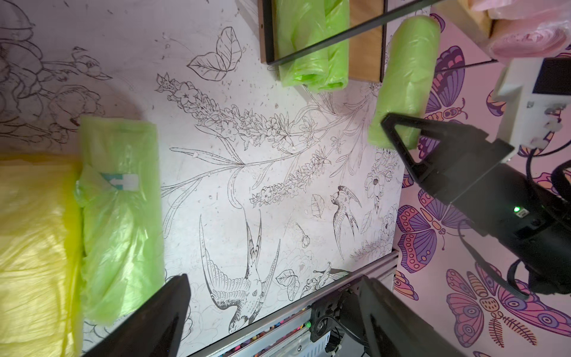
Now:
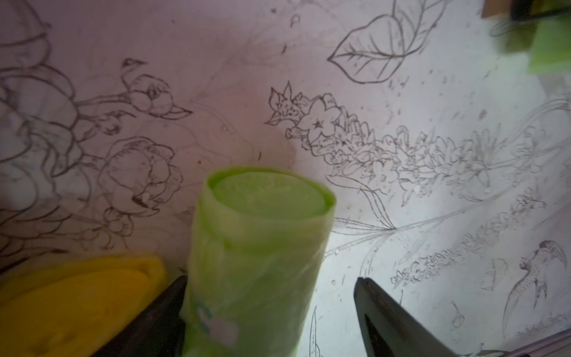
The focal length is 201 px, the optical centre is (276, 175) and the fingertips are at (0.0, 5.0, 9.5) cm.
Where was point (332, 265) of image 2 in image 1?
[207, 184]
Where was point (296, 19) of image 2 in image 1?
[168, 46]
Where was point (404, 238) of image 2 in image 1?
[251, 171]
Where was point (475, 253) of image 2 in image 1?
[300, 188]
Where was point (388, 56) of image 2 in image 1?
[218, 70]
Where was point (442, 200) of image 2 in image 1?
[268, 150]
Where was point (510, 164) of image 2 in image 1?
[301, 135]
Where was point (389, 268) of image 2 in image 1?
[247, 192]
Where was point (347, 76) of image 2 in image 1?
[198, 75]
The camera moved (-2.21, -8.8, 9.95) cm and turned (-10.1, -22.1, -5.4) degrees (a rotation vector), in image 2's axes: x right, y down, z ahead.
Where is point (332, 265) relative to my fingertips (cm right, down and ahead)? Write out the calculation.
Match in image 1: (207, 184)
Lens distortion: small
With the camera's turn undone = (207, 184) rotated by (10.1, 22.1, 5.4) degrees = (288, 146)
Disparity in y = 146 - 265 = -119 px
Pixels from centre = 146 - 175 = -29 px
Depth = (focal length * move down - pixels from centre * move ahead) / disparity = (201 * (-8.8) - (-29) * 9.95) / (-119) = (-1768.8 - (-288.55)) / (-119) = -1480.25 / (-119) = 12.4 cm
Right of the camera: about 3.4 cm
Down from the camera: about 5.3 cm
From the fingertips = (right, down, depth) - fingertips = (3.4, 5.3, 12.4) - (0.0, 5.0, 9.5) = (3.4, 0.3, 2.9) cm
Between the fingers? no
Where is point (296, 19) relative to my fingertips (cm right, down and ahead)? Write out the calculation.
Match in image 1: (168, 46)
Lens distortion: small
With the camera's turn undone = (168, 46) rotated by (10.1, 22.1, 5.4) degrees = (260, 2)
Disparity in x = 260 - 296 = -36 px
Pixels from centre = 260 - 276 = -16 px
Depth = (focal length * move right - pixels from centre * move ahead) / disparity = (201 * (-2.21) - (-16) * 9.95) / (-36) = (-444.21 - (-159.2)) / (-36) = -285.01 / (-36) = 7.9 cm
Right of the camera: about 0.8 cm
Down from the camera: about -5.8 cm
From the fingertips = (right, down, depth) - fingertips = (0.8, -5.8, 7.9) - (0.0, 5.0, 9.5) = (0.8, -10.8, -1.6) cm
Between the fingers? no
